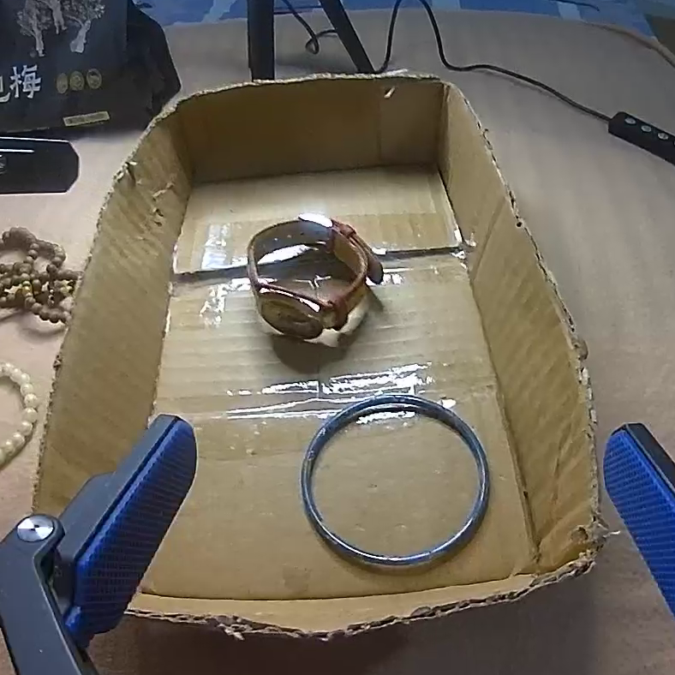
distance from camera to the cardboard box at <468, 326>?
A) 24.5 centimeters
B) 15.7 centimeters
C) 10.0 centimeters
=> A
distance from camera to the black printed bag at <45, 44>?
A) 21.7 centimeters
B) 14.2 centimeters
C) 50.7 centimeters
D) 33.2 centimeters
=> D
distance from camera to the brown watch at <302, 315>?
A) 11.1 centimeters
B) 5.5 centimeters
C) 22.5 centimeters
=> C
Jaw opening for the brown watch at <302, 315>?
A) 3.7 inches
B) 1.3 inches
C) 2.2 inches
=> C
